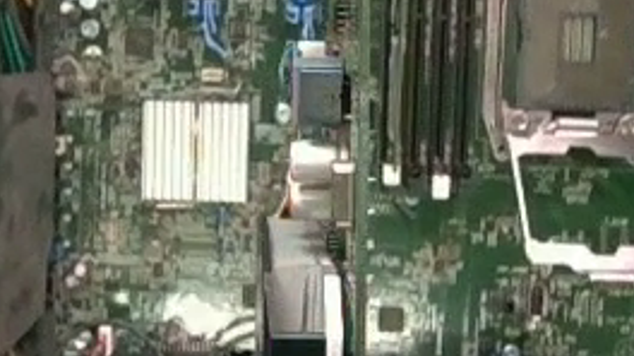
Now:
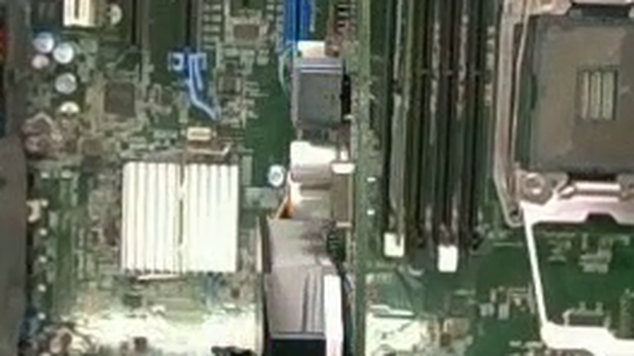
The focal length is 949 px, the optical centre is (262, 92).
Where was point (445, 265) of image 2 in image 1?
[438, 193]
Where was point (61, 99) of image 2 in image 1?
[85, 43]
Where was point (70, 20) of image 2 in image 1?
out of view
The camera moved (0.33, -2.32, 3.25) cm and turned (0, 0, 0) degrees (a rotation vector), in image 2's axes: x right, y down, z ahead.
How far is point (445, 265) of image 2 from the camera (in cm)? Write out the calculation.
In image 1: (438, 193)
Lens distortion: small
With the camera's turn undone = (438, 193) rotated by (0, 0, 0) degrees = (438, 193)
Shift in y = 193 − 265 = -72 px
Pixels from centre = 193 − 92 = 101 px
Depth = (focal length × move down − pixels from centre × move ahead) / shift = (949 × (-2.32) − 101 × 3.25) / (-72) = (-2201.68 − 328.25) / (-72) = -2529.93 / (-72) = 35.1 cm
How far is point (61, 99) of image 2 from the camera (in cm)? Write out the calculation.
In image 1: (85, 43)
Lens distortion: small
With the camera's turn undone = (85, 43) rotated by (0, 0, 0) degrees = (85, 43)
Shift in y = 43 − 99 = -56 px
Pixels from centre = 43 − 92 = -49 px
Depth = (focal length × move down − pixels from centre × move ahead) / shift = (949 × (-2.32) − (-49) × 3.25) / (-56) = (-2201.68 − (-159.25)) / (-56) = -2042.43 / (-56) = 36.5 cm
